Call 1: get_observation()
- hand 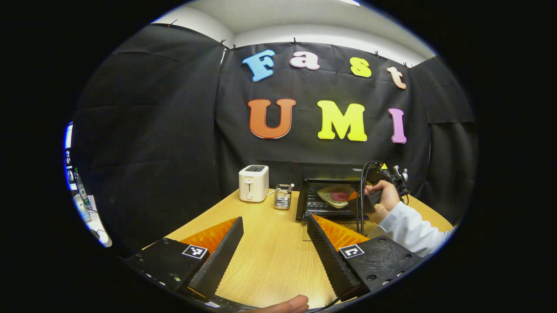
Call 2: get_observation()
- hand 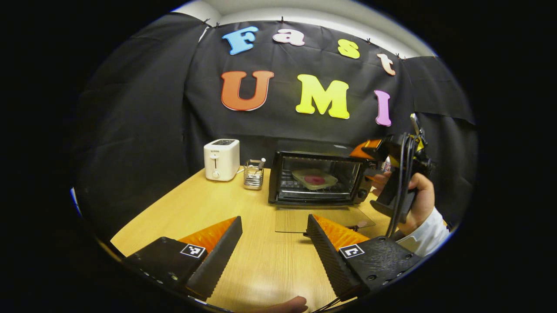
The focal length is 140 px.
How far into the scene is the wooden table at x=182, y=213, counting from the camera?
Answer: about 11.9 inches
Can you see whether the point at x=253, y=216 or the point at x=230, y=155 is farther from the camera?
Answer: the point at x=230, y=155
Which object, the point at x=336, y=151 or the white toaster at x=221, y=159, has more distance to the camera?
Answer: the white toaster at x=221, y=159
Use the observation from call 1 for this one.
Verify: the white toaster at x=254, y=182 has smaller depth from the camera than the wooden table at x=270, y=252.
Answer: no
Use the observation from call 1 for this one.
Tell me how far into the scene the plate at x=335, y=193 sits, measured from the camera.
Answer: about 20.7 inches
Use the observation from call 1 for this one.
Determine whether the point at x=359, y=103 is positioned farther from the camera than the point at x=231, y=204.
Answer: yes
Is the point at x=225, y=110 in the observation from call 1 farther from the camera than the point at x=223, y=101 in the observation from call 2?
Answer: yes
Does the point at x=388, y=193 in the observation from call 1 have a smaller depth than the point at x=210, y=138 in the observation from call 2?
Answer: yes
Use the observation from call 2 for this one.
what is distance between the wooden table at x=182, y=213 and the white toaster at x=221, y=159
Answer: about 10.4 inches
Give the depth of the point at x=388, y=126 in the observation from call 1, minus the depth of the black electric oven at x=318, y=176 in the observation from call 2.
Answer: 7.6 inches
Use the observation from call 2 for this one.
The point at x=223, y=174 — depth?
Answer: about 20.2 inches
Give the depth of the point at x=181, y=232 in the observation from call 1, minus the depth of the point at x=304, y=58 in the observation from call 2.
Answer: -12.2 inches
